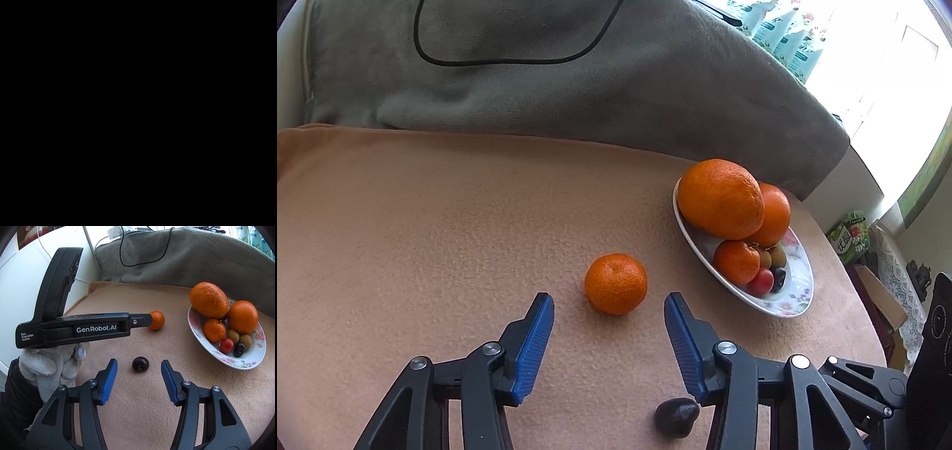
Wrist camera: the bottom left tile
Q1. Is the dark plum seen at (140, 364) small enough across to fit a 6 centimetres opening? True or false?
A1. True.

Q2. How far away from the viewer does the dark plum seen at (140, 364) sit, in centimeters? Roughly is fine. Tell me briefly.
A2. I'd estimate 14 centimetres.

